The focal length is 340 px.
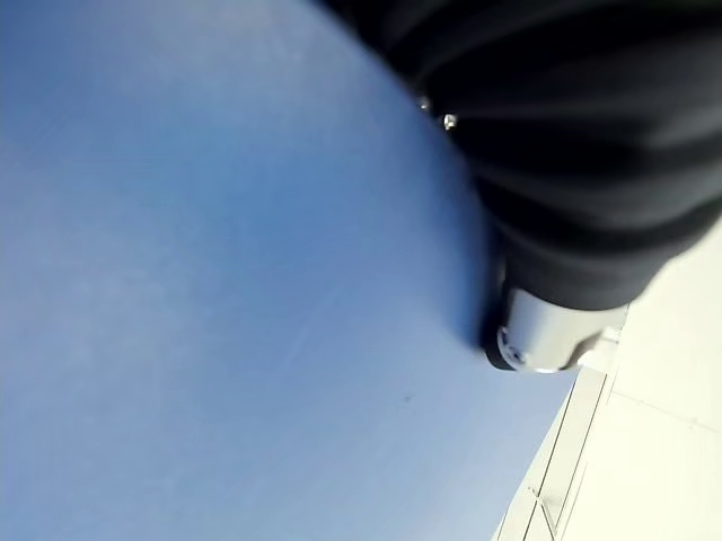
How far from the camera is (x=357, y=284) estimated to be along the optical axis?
67 mm

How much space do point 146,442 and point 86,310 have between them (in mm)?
24

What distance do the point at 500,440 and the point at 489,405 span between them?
24 millimetres

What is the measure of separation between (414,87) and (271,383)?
0.06m

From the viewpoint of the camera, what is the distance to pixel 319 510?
0.260 ft

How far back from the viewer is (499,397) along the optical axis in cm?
10.7

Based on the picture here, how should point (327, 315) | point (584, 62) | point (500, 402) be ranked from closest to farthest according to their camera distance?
point (584, 62) < point (327, 315) < point (500, 402)

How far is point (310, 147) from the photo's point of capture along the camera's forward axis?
5.5cm

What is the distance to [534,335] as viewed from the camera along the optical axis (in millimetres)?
80

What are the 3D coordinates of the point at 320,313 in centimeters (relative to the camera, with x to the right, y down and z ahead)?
(-1.0, 0.7, 6.7)

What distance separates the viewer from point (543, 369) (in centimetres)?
8.4

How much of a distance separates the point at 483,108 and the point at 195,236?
0.05 metres

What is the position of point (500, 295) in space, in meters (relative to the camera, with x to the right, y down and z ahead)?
(0.034, 0.004, 0.090)

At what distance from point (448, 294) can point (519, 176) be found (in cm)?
3.1

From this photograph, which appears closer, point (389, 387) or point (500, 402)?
point (389, 387)

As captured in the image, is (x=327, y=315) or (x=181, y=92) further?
(x=327, y=315)

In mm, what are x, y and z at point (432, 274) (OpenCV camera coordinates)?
(14, -1, 76)

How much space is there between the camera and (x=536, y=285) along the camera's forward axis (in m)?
0.07

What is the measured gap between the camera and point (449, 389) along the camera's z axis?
92 millimetres

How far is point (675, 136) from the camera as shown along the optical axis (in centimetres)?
4.7

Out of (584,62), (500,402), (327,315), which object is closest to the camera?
(584,62)

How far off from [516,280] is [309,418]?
5.5 centimetres

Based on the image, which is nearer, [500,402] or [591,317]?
[591,317]
